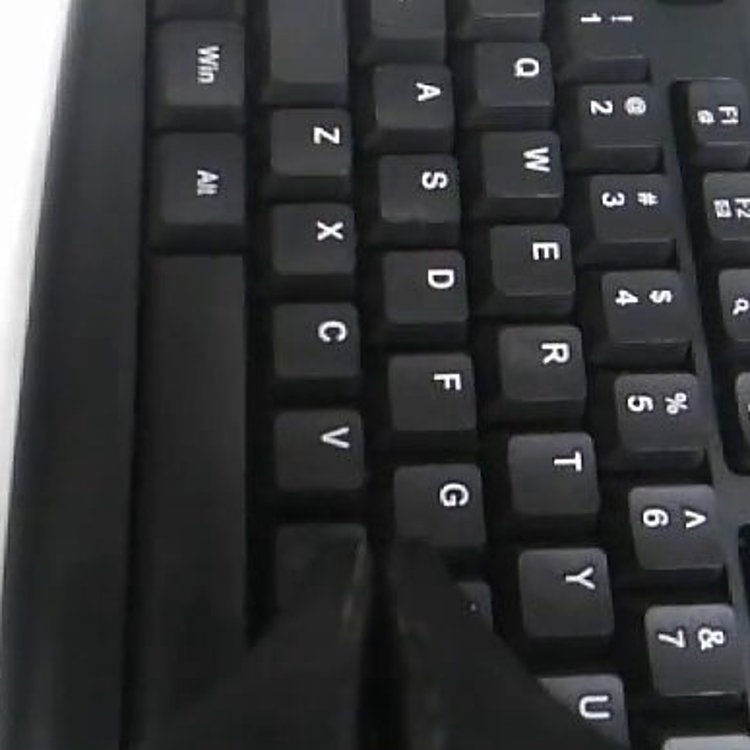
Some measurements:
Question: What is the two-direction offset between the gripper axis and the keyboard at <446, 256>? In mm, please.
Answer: Right by 13 mm; up by 37 mm.

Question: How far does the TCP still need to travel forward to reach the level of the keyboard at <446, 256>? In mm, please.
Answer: Approximately 64 mm.

